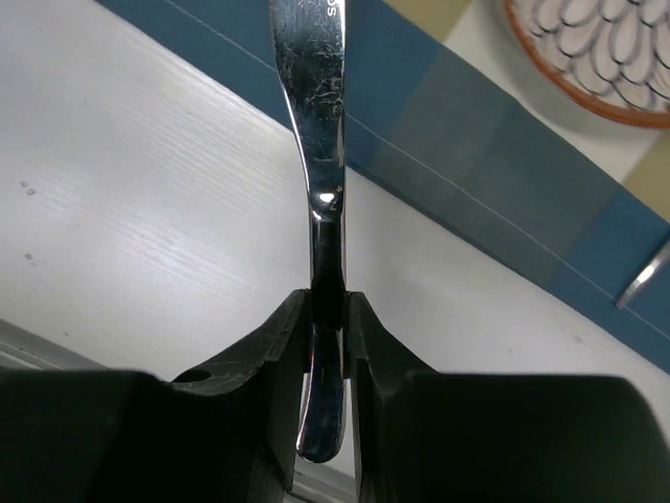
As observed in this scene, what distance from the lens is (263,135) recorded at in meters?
0.229

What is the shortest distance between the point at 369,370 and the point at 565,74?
201mm

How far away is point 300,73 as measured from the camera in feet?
0.381

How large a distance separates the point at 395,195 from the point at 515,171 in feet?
0.237

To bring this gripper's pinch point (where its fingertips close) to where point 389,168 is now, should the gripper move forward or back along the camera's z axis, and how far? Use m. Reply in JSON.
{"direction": "forward", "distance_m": 0.086}

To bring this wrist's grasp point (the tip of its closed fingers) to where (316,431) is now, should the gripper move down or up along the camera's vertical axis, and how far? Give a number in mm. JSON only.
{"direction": "down", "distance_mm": 48}

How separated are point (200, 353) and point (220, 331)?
2.0cm

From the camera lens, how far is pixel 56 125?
221mm

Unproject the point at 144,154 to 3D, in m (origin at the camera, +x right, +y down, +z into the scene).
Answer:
(-0.111, -0.052, 0.228)

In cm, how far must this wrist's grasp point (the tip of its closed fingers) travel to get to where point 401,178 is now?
11.3

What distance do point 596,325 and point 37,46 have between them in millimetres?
367

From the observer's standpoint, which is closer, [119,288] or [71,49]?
[71,49]

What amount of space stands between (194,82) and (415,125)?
0.123m

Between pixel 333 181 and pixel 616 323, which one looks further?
pixel 616 323

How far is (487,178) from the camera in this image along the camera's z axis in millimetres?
240

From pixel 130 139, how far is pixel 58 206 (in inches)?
2.29

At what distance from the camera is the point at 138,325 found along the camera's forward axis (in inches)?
9.94

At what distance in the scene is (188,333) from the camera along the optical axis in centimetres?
25.6

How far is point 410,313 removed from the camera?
0.856 ft

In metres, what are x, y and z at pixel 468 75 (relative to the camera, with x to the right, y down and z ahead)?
(0.068, -0.095, 0.225)

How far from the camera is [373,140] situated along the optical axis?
0.758 ft

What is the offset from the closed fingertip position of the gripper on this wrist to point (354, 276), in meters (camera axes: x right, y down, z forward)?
(0.012, -0.002, 0.103)

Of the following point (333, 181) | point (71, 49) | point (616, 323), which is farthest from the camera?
point (616, 323)

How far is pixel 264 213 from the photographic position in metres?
0.240

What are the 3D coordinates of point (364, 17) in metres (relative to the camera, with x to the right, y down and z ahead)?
(0.011, -0.122, 0.215)

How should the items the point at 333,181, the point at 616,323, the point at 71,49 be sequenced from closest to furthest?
1. the point at 333,181
2. the point at 71,49
3. the point at 616,323

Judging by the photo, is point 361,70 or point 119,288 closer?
point 361,70
